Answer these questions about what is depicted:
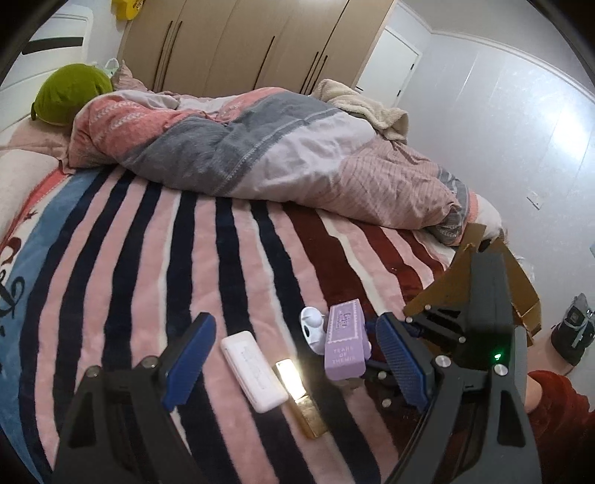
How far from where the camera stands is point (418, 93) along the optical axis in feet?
6.737

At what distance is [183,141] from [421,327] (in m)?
0.439

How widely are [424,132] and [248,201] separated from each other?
8.713 ft

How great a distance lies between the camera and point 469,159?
5.397 feet

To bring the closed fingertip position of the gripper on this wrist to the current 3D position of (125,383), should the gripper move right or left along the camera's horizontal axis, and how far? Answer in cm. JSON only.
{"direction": "left", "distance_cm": 6.0}

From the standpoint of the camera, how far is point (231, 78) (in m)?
1.386

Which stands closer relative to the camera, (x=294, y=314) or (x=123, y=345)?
(x=123, y=345)

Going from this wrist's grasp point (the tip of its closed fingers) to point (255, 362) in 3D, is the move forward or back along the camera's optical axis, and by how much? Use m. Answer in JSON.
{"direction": "forward", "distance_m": 0.069}

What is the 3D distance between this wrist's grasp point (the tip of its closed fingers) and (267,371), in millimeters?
107

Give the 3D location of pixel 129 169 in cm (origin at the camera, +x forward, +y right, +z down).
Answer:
(32.7, -31.8, -15.7)

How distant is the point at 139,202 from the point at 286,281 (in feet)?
0.914

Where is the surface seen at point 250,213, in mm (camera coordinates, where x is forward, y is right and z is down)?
(398, -82, -70)

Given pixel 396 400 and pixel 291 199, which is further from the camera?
pixel 291 199

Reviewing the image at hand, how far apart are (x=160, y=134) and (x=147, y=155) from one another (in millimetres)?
44

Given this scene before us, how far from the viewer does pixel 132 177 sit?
34.4 cm

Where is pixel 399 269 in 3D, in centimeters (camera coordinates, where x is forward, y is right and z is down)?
(40.0, 19.4, 3.3)

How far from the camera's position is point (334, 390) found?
214 millimetres

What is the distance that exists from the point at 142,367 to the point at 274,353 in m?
0.178

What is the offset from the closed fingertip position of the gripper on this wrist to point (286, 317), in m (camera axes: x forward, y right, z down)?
(0.131, -0.011, 0.042)

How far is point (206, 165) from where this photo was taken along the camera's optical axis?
0.346 metres

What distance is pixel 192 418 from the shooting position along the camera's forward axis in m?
0.145

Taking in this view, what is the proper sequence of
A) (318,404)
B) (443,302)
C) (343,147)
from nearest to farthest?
(318,404) < (443,302) < (343,147)

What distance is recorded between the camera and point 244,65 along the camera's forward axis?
52.41 inches

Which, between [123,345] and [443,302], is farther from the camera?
[443,302]

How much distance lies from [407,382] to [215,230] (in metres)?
0.315

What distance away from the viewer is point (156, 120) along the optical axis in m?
0.304

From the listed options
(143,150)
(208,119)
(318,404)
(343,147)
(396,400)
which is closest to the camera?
(396,400)
